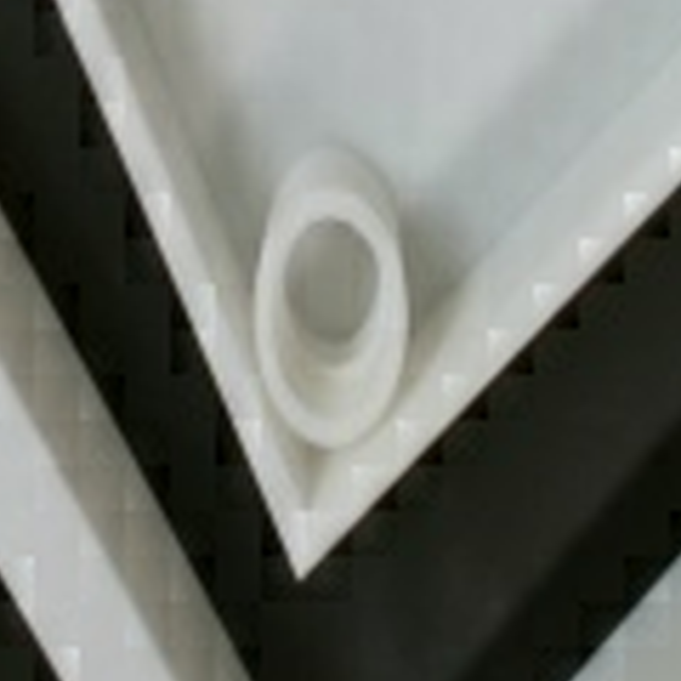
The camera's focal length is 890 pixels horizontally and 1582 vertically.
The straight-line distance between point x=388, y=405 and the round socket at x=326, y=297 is 2.9 cm.
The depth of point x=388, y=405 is 19.7 cm.
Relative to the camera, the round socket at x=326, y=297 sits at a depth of 21.8 cm.
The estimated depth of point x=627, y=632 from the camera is 22.8 cm.
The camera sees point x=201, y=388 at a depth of 22.3 cm.
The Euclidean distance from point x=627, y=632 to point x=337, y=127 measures 10.4 cm.
